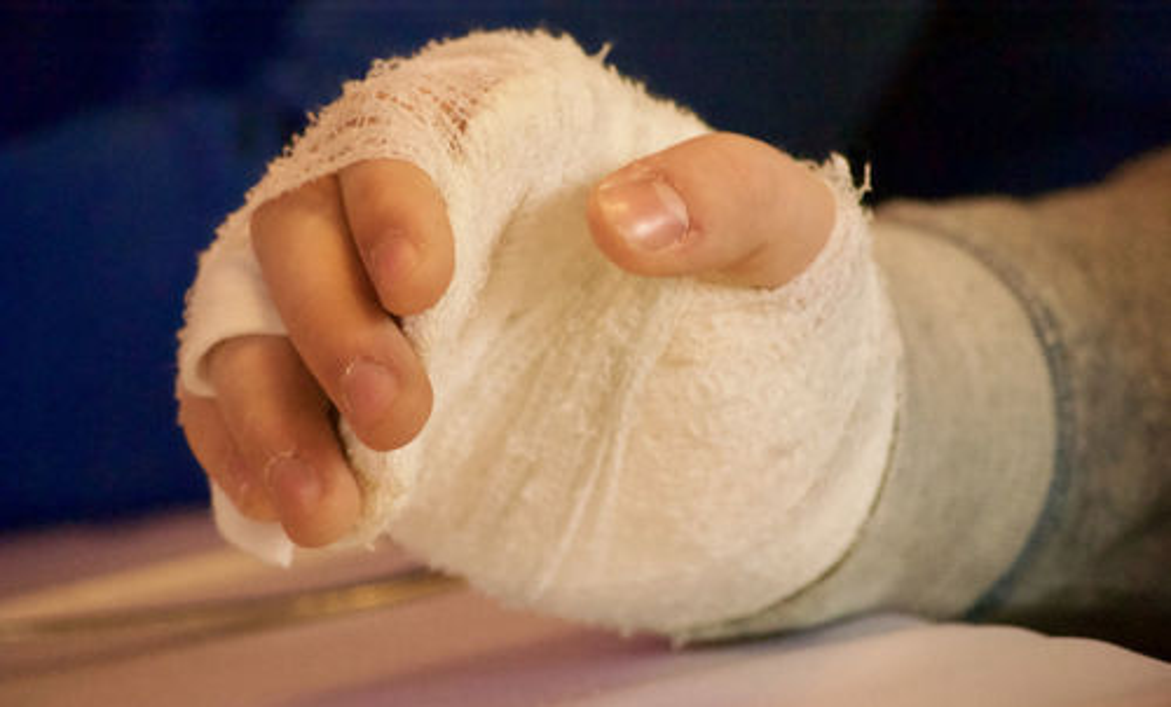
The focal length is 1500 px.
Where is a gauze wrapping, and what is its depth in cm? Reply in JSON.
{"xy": [589, 357], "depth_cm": 22.9}
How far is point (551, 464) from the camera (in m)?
0.237
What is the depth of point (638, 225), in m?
0.200
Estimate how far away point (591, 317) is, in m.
0.228
